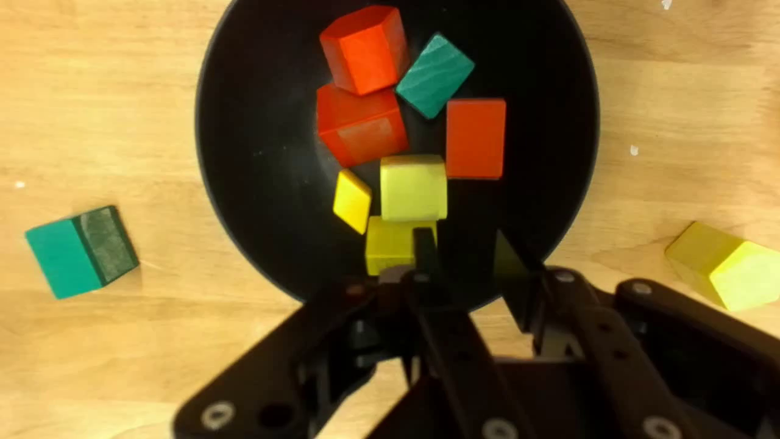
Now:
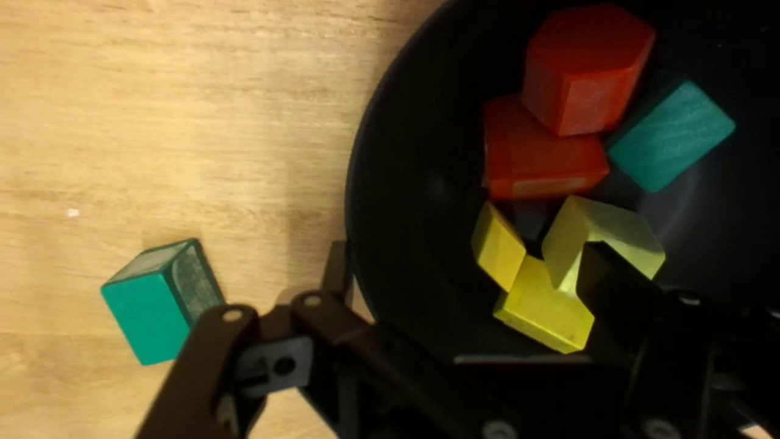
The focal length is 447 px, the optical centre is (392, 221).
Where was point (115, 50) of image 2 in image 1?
[51, 57]
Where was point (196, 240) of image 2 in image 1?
[114, 206]
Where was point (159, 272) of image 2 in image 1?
[69, 219]
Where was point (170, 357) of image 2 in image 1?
[81, 291]
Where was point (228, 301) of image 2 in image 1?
[140, 259]
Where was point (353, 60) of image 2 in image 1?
hidden
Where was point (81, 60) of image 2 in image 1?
[27, 65]
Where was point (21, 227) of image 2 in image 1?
out of view
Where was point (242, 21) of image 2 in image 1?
[142, 33]
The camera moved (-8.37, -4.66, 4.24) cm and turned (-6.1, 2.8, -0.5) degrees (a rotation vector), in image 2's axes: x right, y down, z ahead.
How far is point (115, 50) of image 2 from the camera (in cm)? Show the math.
Match in image 1: (51, 57)
Lens distortion: small
With the camera's turn undone = (51, 57) rotated by (6.1, -2.8, 0.5) degrees = (-1, -11)
Disparity in x = -1 - 115 = -116 px
Pixels from centre = -1 - 392 = -393 px
Depth = (focal length · move right - pixels from centre · move ahead) / disparity = (447 · (-8.37) - (-393) · 4.24) / (-116) = (-3741.39 - (-1666.32)) / (-116) = -2075.07 / (-116) = 17.9 cm
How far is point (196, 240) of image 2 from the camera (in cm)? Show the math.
Match in image 1: (114, 206)
Lens distortion: small
With the camera's turn undone = (114, 206) rotated by (6.1, -2.8, 0.5) degrees = (80, 154)
Disparity in x = 80 - 196 = -116 px
Pixels from centre = 80 - 392 = -312 px
Depth = (focal length · move right - pixels from centre · move ahead) / disparity = (447 · (-8.37) - (-312) · 4.24) / (-116) = (-3741.39 - (-1322.88)) / (-116) = -2418.51 / (-116) = 20.8 cm
